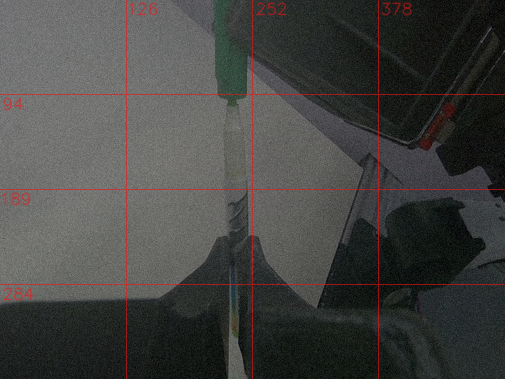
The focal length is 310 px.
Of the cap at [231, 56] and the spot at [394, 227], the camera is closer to the cap at [231, 56].
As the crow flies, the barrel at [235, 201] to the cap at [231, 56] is 56 mm.
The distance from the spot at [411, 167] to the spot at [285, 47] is 582 mm.
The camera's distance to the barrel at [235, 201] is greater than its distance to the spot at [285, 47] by 24 mm.
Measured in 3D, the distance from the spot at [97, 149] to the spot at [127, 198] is 65 mm.
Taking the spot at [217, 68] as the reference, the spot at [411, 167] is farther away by 499 mm.
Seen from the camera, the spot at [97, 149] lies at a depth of 324 mm.
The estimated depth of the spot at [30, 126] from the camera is 300 mm.
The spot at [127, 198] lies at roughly 313 mm from the camera.
